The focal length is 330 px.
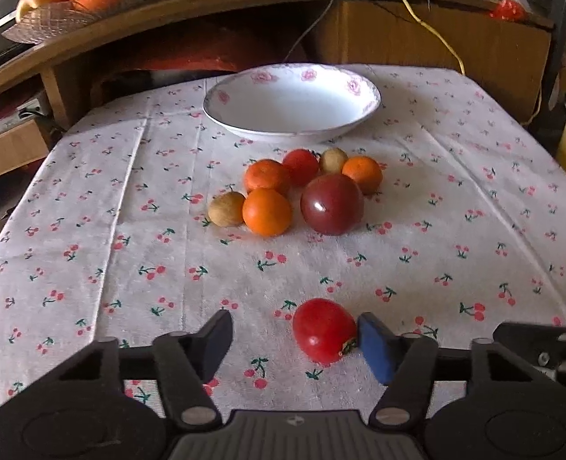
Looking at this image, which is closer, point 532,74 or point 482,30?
point 482,30

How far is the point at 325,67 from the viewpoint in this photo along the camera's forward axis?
1.201 ft

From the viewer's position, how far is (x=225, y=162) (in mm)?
290

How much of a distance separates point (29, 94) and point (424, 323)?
1.786 ft

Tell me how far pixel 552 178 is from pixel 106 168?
0.44 metres

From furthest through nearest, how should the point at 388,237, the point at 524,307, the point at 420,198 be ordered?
the point at 420,198
the point at 388,237
the point at 524,307

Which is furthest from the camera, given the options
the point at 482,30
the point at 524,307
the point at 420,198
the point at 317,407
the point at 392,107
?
the point at 482,30

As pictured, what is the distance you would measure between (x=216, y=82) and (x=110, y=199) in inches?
9.19

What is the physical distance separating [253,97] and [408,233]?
9.56 inches

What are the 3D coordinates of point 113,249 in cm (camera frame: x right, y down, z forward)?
(-12.3, 1.4, 21.7)

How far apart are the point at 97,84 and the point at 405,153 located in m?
0.42

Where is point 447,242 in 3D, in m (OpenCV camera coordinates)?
(0.114, 0.008, 0.208)

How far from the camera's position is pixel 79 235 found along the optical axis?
9.02 inches

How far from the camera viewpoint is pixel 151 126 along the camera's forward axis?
350 millimetres

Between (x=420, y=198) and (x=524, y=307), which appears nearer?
(x=524, y=307)

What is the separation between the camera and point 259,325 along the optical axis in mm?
176

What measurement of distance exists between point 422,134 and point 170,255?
26.1cm

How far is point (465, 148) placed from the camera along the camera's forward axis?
0.28 meters

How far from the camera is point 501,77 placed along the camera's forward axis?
0.45 metres

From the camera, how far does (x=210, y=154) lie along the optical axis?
30.0 cm

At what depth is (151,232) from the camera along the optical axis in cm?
22.7

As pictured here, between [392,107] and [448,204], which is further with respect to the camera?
[392,107]

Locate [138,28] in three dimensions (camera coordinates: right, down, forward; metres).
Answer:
(-0.174, -0.243, 0.315)
